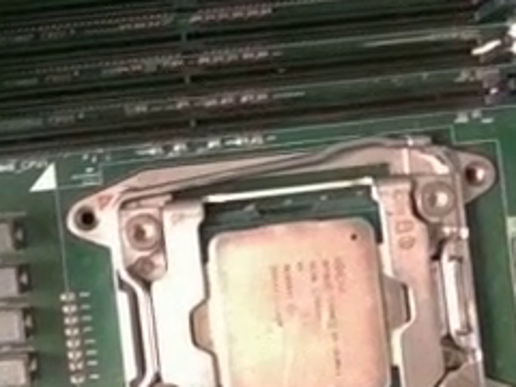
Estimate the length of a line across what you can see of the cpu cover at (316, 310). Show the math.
Physical size ~ 8.3 cm
Endpoints: (120, 334), (473, 292)
Size in the image = sqrt((473 - 120)**2 + (334 - 292)**2) = 355 px
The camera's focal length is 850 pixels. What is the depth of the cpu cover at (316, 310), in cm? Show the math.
Distance = focal length * physical size / size in the image = 850 * 8.3 / 355 = 19.9 cm
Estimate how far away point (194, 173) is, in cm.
20.2
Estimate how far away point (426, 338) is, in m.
0.197
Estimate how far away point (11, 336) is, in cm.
19.4
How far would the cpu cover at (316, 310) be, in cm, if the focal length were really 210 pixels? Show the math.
Distance = focal length * physical size / size in the image = 210 * 8.3 / 355 = 4.9 cm
